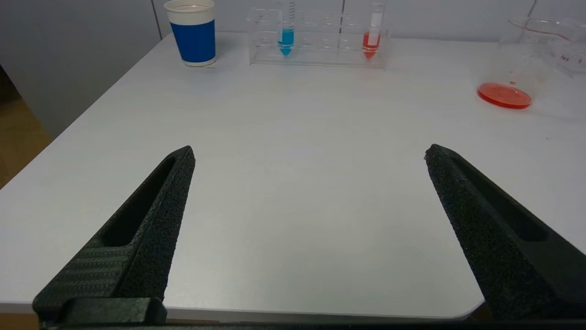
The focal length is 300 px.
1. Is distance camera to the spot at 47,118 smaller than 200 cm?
yes
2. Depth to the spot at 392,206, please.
28.1 cm
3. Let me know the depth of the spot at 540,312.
6.6 cm
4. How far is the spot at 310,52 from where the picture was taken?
51.5 cm
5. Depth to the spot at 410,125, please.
38.7 cm
